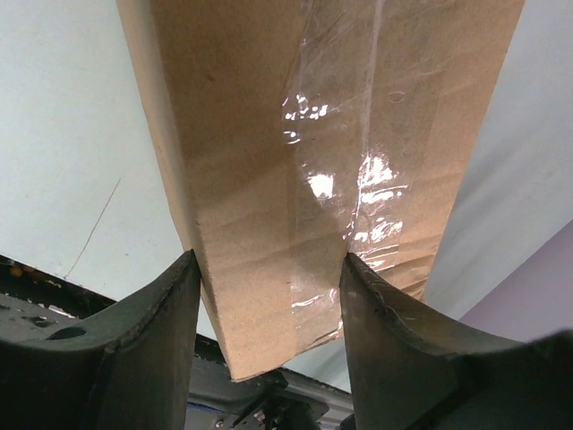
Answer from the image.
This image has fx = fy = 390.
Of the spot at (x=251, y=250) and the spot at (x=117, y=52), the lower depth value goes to the spot at (x=251, y=250).
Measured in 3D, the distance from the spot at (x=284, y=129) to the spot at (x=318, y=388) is 53.8 cm.
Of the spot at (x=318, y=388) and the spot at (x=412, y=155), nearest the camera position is the spot at (x=412, y=155).
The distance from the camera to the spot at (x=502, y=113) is 38.0 cm.
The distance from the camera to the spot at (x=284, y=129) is 9.6 cm.
